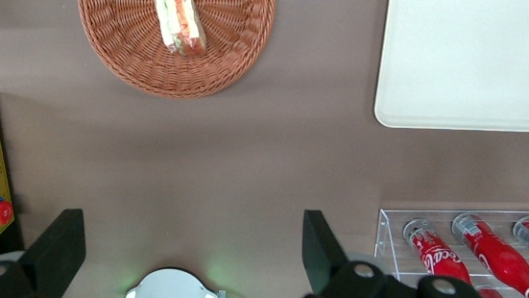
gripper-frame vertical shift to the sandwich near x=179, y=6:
up 116 mm
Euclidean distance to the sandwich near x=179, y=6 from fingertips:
388 mm
